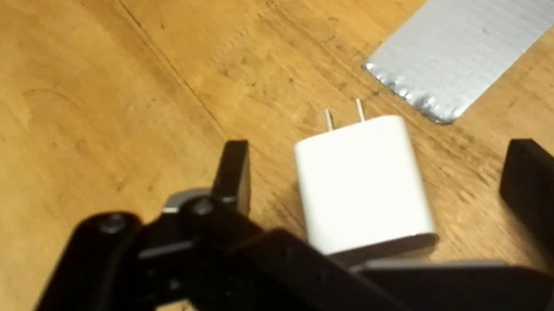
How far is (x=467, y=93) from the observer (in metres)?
0.182

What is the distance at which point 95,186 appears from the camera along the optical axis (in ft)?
0.801

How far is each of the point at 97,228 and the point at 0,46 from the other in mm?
274

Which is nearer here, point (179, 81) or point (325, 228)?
point (325, 228)

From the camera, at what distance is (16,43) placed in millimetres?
314

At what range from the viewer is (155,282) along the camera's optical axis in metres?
0.114

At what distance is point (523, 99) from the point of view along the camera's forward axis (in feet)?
0.568

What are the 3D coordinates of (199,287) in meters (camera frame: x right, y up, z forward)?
(-0.019, -0.033, 0.118)

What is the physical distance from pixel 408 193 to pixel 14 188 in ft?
0.722

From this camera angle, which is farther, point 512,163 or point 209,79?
point 209,79

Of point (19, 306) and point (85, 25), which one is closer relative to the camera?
point (19, 306)

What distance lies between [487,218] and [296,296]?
0.110m

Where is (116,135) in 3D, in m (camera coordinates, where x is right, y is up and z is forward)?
(-0.084, 0.011, 0.251)

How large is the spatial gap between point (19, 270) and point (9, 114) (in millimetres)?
100

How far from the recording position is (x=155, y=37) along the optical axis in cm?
26.5

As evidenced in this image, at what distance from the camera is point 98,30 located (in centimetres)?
28.7

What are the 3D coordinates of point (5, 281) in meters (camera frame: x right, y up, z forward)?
(-0.136, -0.063, 0.246)

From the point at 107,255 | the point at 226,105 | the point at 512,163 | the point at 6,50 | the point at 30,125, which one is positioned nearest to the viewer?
the point at 107,255

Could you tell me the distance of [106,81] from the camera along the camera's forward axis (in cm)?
26.8

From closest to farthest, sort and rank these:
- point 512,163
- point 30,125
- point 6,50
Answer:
point 512,163
point 30,125
point 6,50

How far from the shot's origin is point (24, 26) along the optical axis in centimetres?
31.7

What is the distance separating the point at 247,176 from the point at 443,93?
0.096 meters

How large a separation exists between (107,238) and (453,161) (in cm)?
12.9
